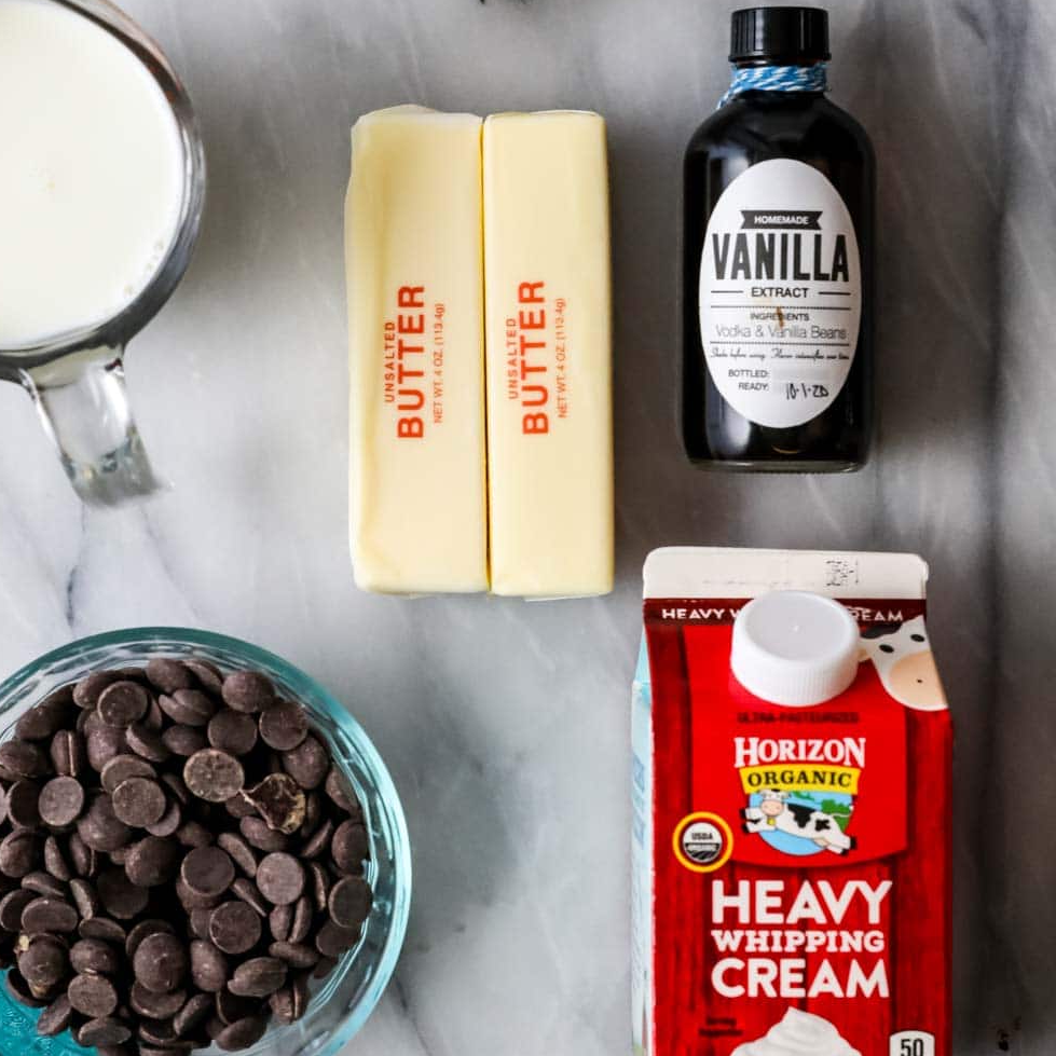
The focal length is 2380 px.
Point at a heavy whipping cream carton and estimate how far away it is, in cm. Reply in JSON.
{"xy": [791, 846], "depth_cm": 55.7}
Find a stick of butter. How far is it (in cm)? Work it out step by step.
Pixel: (416, 351)
Edge pixels: (412, 107), (416, 592)
Span in pixels = sqrt((416 - 412)^2 + (592 - 107)^2) = 485 px
True span ≈ 12.1 cm
Depth = focal length * true span / span in pixels = 2380 * 12.1 / 485 = 59.4 cm
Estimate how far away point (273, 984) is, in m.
0.578
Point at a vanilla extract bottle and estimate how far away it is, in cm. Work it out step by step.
Pixel: (779, 262)
Edge pixels: (779, 5), (779, 467)
Span in pixels = 467 - 5 = 462 px
True span ≈ 11.3 cm
Depth = focal length * true span / span in pixels = 2380 * 11.3 / 462 = 58.2 cm
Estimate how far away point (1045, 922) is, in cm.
62.6
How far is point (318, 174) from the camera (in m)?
0.629
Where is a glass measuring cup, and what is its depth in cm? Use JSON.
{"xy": [59, 359], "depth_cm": 56.5}
